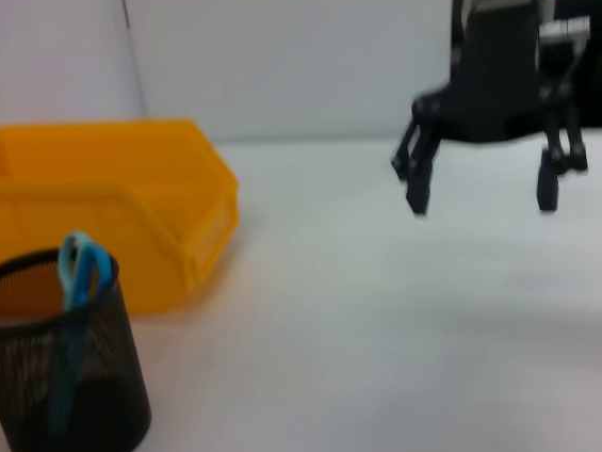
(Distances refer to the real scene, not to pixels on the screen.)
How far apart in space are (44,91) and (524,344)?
1.665 feet

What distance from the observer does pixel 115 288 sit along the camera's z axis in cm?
34.0

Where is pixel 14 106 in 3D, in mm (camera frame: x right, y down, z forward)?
(-266, -111, 606)

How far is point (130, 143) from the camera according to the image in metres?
0.552

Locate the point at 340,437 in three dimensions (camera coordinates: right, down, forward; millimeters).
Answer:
(22, 117, 360)

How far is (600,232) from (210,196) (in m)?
0.329

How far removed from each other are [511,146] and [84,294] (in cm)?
55.2

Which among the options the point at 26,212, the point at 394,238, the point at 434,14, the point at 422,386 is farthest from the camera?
the point at 434,14

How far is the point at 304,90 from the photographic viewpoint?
2.675 ft

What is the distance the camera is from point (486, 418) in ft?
1.196

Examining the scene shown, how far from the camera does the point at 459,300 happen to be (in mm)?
474

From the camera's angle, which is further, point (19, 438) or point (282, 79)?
point (282, 79)

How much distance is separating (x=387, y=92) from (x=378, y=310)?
0.400 metres

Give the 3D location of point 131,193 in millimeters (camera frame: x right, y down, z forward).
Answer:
(-111, -21, 427)

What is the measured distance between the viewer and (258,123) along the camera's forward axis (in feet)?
2.773

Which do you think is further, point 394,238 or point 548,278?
point 394,238

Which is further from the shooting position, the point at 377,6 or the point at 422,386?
the point at 377,6

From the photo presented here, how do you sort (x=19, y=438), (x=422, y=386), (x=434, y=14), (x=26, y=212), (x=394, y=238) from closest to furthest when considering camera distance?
(x=19, y=438), (x=422, y=386), (x=26, y=212), (x=394, y=238), (x=434, y=14)

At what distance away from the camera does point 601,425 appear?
352 millimetres

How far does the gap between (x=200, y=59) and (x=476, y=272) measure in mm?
477

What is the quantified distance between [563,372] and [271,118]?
53.7 centimetres

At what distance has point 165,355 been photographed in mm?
445

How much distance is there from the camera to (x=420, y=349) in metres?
0.425
